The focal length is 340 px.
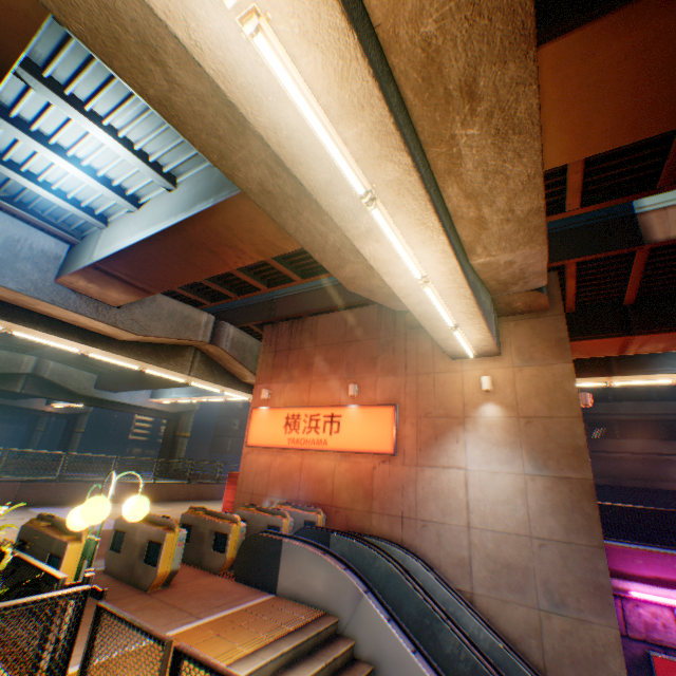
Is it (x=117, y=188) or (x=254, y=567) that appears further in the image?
(x=117, y=188)

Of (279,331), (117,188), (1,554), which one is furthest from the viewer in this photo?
(279,331)

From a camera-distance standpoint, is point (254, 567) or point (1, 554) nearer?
point (1, 554)

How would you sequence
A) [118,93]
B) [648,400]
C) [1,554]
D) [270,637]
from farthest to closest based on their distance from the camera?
[648,400] → [118,93] → [270,637] → [1,554]

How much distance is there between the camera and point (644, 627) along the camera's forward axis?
388 inches

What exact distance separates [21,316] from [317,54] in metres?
13.7

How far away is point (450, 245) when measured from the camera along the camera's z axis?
5.73 m

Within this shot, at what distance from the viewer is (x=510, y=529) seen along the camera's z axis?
8.88 metres

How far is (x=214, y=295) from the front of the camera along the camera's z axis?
15.7 m

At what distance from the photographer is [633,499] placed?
27156 millimetres

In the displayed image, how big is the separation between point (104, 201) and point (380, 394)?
418 inches

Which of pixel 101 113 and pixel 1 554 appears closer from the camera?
pixel 1 554

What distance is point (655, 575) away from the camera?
33.3ft

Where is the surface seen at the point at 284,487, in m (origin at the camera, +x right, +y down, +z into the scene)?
(-2.04, 5.71, 12.91)

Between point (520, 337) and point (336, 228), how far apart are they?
23.5 feet

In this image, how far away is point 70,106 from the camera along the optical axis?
6.83 metres

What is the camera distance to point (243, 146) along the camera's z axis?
196 inches

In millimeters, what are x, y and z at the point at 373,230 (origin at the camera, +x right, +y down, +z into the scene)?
(580, -1757, 5539)

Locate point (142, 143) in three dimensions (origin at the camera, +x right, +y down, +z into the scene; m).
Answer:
(-4.54, -4.51, 7.82)

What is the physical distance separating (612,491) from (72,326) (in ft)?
126

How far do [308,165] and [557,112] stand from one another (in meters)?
3.79

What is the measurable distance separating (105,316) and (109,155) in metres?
6.35

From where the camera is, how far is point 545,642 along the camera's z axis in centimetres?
783
